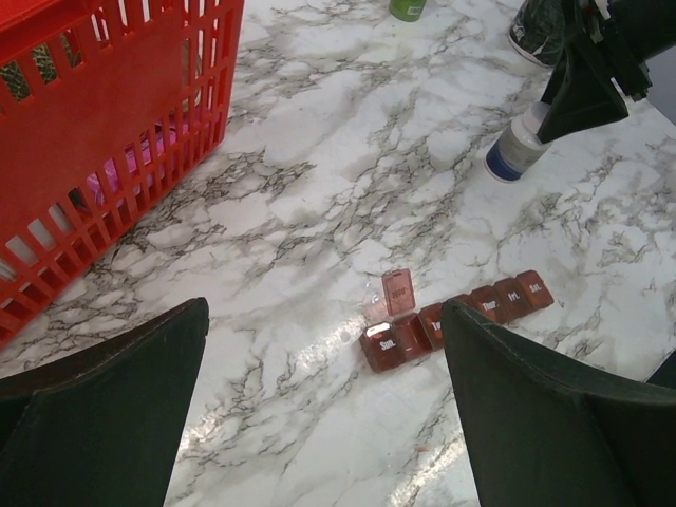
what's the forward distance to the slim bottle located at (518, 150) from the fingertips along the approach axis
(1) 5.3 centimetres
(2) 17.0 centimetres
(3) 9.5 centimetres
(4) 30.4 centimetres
4
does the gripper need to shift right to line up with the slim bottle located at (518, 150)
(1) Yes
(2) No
1
